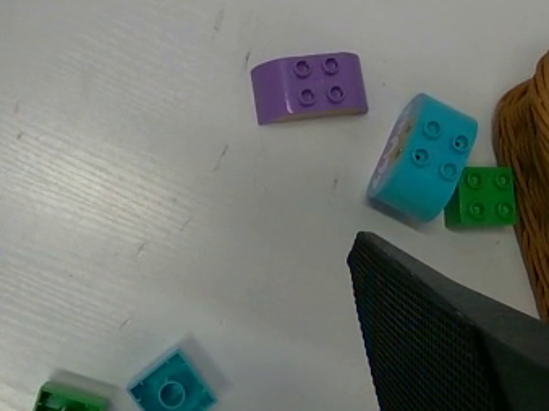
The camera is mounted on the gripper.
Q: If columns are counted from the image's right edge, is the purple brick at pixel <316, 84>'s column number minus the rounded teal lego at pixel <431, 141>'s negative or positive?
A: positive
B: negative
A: A
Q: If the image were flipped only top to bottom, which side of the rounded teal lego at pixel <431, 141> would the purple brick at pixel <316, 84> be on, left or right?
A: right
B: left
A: B
